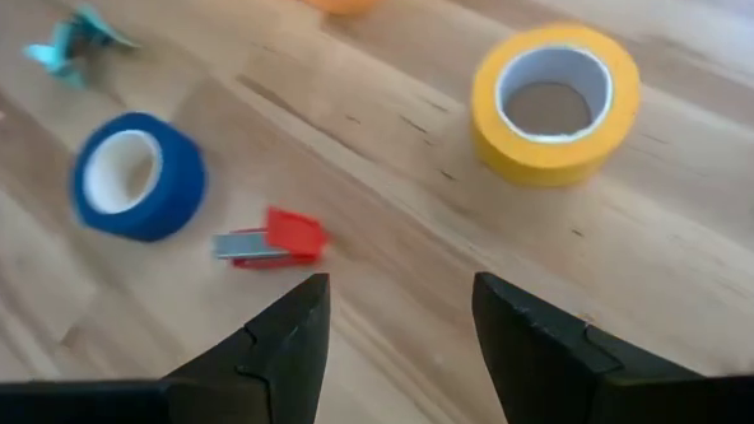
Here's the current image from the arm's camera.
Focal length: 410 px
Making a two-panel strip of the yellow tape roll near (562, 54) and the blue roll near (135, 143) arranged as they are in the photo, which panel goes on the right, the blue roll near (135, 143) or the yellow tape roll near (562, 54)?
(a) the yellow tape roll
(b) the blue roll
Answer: a
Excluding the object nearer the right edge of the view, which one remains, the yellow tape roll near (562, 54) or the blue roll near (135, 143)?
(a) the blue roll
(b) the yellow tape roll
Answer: a
